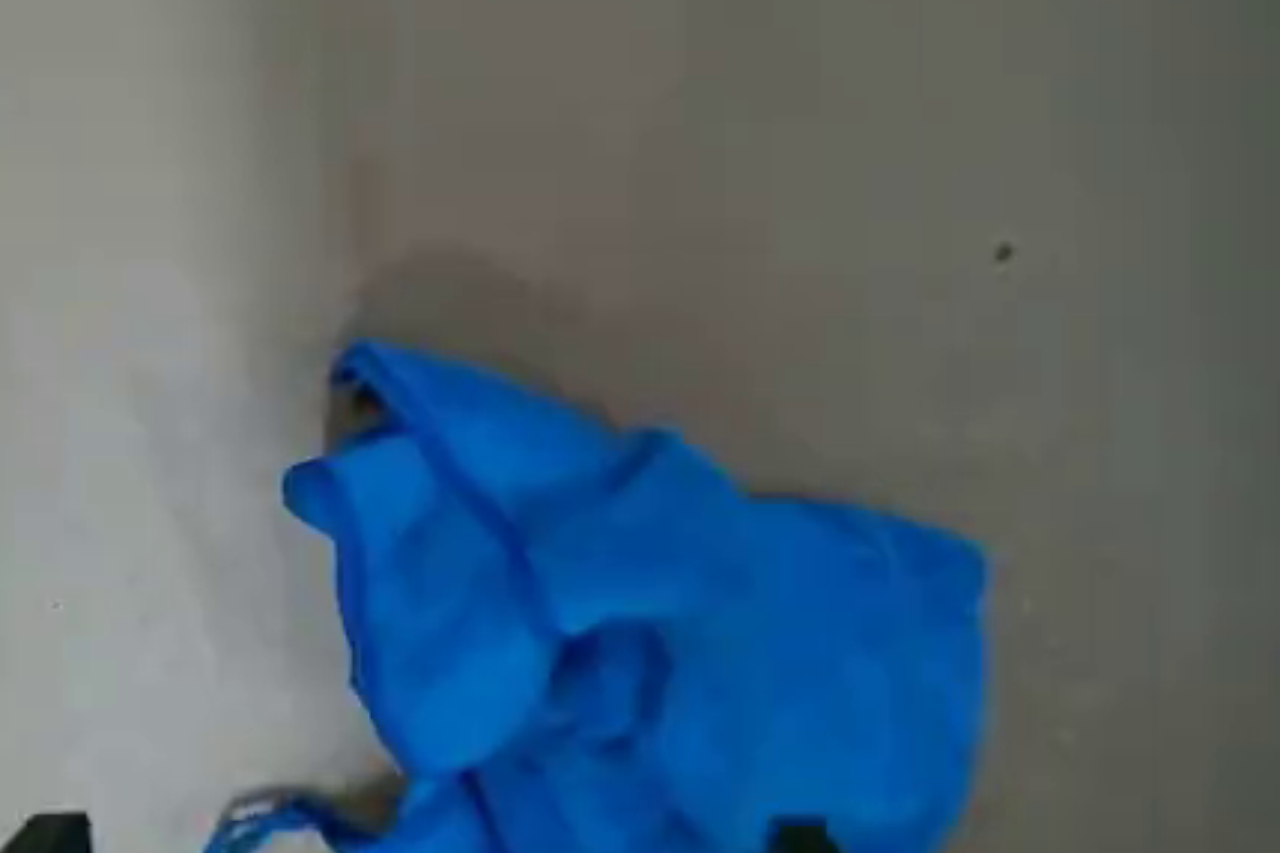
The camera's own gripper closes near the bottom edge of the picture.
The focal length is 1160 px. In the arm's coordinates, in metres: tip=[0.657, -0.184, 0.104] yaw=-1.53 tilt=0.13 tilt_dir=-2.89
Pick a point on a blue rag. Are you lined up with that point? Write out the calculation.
Blue rag: at (628, 660)
Where the gripper would land: (450, 623)
Gap right in the image ≈ 0.036 m
Gap up in the image ≈ -0.014 m
Image right, in the arm's axes = (cos(yaw), sin(yaw)) = (cos(-1.53), sin(-1.53)) = (0.041, -0.999)
Image up, in the arm's axes = (-sin(yaw), cos(yaw)) = (0.999, 0.041)
Move = gap right × image right + gap up × image up = 0.036 × (0.041, -0.999) + (-0.014) × (0.999, 0.041) = (-0.013, -0.037) m
New position = tip + move = (0.657, -0.184) + (-0.013, -0.037) = (0.644, -0.221) m
Distance to move = √((-0.013)² + (-0.037)²) = 0.039 m
Lined up (within 0.02 m)? 0.039 ≥ 0.02, so no
